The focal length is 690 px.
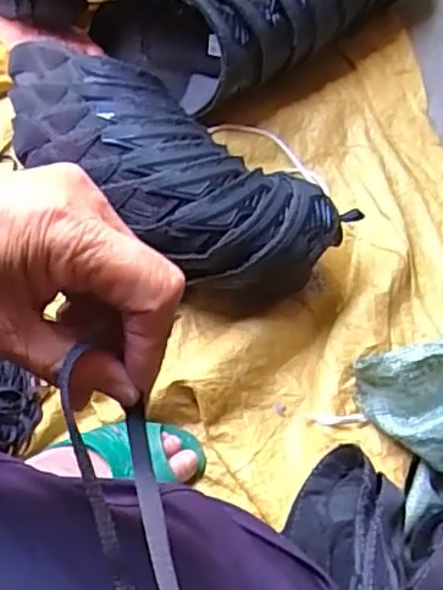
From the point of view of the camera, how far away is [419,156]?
37.01 inches

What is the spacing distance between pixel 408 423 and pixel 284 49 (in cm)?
47.5

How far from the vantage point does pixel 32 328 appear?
242 millimetres

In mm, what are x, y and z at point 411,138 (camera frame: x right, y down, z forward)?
(244, -205, 956)

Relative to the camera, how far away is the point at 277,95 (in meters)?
0.93

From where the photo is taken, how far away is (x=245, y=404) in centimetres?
76.3

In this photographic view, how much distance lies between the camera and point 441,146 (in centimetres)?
94.7

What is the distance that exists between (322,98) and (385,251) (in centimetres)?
23.9

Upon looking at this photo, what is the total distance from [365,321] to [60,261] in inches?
23.87

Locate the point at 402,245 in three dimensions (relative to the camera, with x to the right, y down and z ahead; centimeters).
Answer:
(20.8, -5.7, 85.0)

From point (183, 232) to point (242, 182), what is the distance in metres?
0.08

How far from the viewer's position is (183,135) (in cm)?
73.2

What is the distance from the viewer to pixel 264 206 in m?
0.71

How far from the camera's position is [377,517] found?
2.010 ft

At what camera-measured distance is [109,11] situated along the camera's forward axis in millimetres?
893

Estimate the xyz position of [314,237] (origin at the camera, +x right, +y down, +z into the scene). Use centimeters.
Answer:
(9.1, -5.8, 72.8)
